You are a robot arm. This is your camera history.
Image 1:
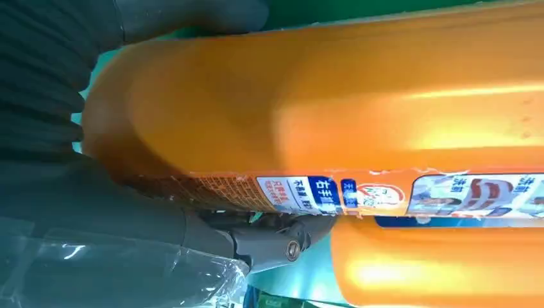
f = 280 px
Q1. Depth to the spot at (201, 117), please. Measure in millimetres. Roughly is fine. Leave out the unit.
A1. 89

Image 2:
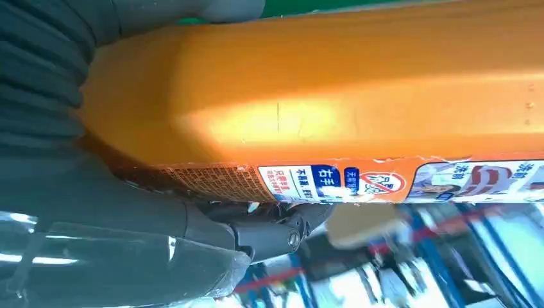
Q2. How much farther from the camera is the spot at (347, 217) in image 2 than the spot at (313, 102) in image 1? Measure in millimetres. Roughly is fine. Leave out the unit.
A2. 751

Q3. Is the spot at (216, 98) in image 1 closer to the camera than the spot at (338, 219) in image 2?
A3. Yes

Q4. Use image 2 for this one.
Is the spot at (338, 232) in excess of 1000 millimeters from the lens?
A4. No

